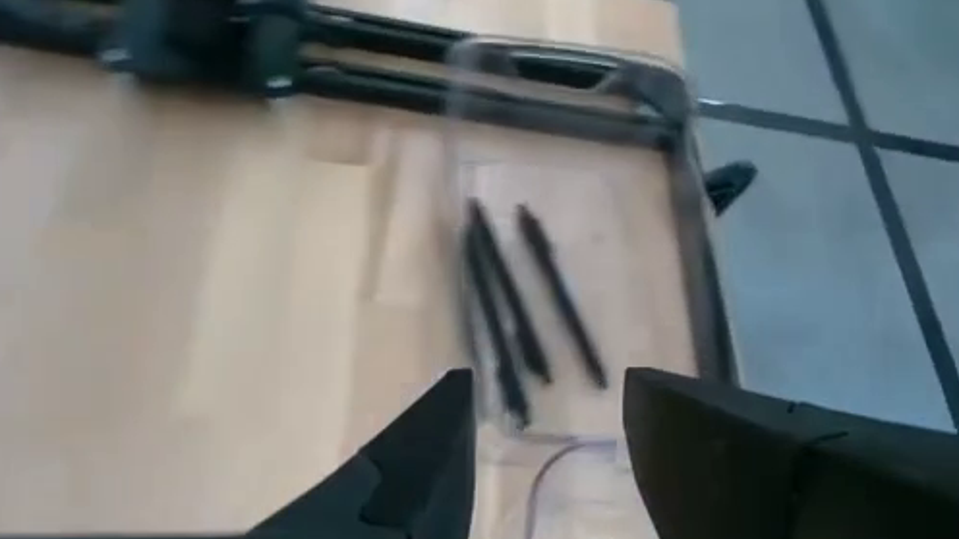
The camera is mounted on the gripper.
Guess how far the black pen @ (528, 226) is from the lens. It's 46.6 centimetres away.
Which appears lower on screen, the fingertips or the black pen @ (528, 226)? In the image, the fingertips appear lower than the black pen @ (528, 226).
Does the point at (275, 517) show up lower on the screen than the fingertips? Yes.
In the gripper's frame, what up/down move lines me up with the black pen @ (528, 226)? It's 6.1 centimetres down in the gripper's frame.
